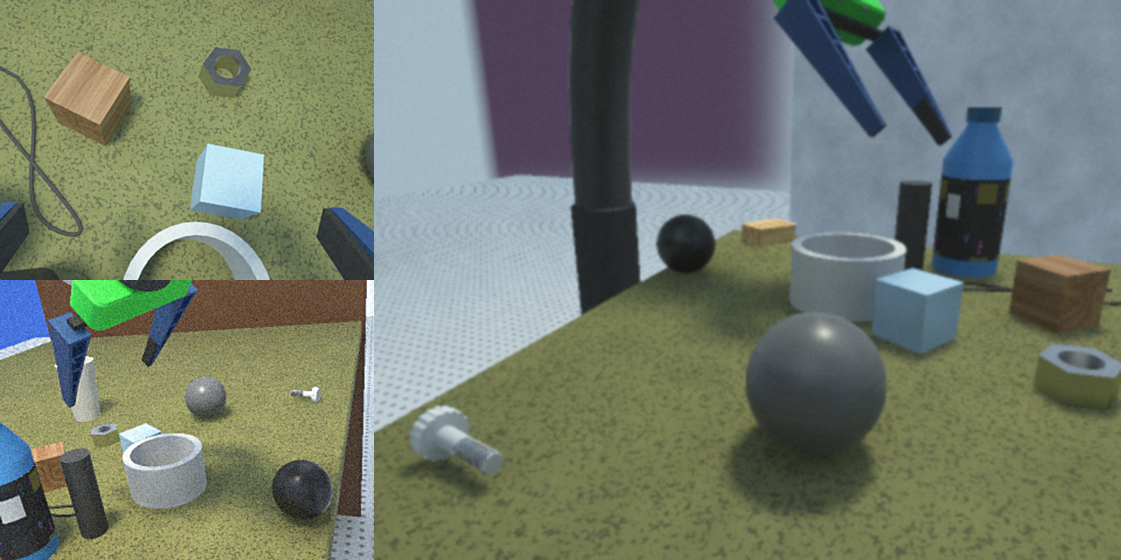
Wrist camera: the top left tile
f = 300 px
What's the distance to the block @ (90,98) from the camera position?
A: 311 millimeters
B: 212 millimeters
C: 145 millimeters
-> B
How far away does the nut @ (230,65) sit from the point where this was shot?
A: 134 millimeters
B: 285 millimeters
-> B
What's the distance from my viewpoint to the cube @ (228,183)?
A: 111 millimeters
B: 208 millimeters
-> B
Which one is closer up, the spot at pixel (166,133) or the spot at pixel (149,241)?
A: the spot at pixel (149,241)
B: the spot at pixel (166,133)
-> A
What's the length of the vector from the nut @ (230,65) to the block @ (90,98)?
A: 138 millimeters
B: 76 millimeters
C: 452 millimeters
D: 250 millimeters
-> A
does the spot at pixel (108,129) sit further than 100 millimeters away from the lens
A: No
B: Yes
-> B
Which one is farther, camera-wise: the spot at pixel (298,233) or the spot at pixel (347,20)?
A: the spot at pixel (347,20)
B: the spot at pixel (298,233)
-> A
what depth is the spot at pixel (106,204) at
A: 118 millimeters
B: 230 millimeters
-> B
